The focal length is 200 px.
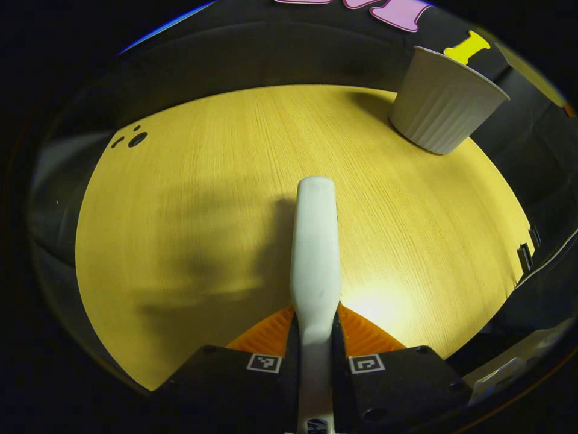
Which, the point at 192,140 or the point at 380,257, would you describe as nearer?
the point at 380,257

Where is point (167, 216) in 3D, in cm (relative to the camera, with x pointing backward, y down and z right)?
(-19.5, -0.2, -14.5)

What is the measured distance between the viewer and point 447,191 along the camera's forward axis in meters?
0.227

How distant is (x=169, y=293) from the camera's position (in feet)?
0.533

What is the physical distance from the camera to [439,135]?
0.224 m

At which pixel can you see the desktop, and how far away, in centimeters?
[199, 199], 20.6 centimeters

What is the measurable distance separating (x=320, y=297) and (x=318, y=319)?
15 mm

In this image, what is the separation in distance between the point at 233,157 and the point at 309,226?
17.4 centimetres

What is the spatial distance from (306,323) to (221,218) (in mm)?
147

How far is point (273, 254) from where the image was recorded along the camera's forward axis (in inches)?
7.25

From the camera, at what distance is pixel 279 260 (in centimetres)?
18.2

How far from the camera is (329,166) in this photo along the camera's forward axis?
0.234m

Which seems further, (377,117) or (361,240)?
(377,117)

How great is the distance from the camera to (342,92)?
0.349m

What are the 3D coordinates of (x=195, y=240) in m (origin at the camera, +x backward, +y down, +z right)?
(-0.186, 0.027, -0.099)

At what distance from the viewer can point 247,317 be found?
157 millimetres

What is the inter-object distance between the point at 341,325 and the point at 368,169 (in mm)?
218
